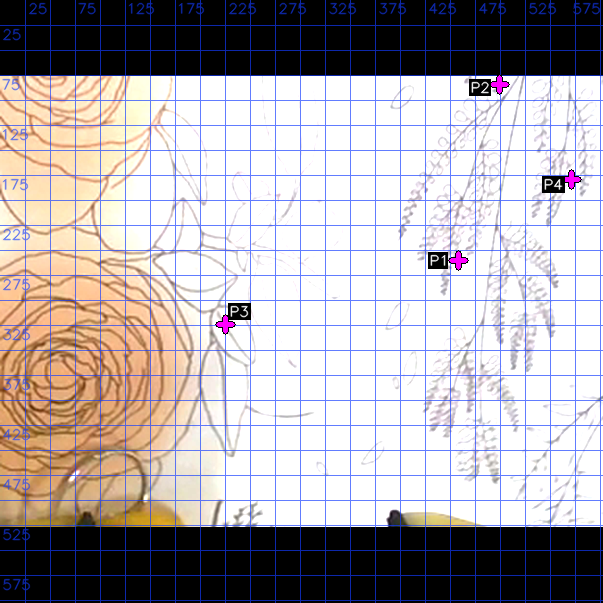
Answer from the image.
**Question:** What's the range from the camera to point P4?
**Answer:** 130 mm from the camera.

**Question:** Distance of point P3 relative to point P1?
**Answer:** My estimate is 41 mm.

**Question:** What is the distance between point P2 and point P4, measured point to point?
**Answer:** Roughly 23 mm.

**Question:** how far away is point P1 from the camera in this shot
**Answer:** It's about 126 mm away.

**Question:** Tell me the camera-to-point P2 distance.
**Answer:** The depth is 119 mm.

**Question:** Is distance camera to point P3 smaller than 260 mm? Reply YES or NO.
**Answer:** YES

